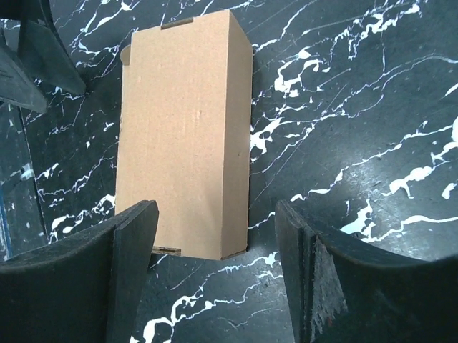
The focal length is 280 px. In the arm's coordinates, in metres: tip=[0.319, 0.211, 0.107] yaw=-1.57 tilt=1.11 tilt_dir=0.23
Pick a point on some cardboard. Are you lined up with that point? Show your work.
Cardboard: at (183, 153)
Going straight down, the gripper lands at: (262, 212)
Error right in the picture ≈ -0.042 m
Error up in the picture ≈ 0.041 m
Picture right, in the arm's axes = (cos(yaw), sin(yaw)) = (cos(-1.57), sin(-1.57)) = (0.001, -1.000)
Picture up, in the arm's axes = (-sin(yaw), cos(yaw)) = (1.000, 0.001)
Move = error right × picture right + error up × picture up = -0.042 × (0.001, -1.000) + 0.041 × (1.000, 0.001) = (0.041, 0.042) m
New position = tip + move = (0.319, 0.211) + (0.041, 0.042) = (0.360, 0.253) m
Length of the move = √(0.041² + 0.042²) = 0.059 m
Lined up (within 0.02 m)? 0.059 ≥ 0.02, so no
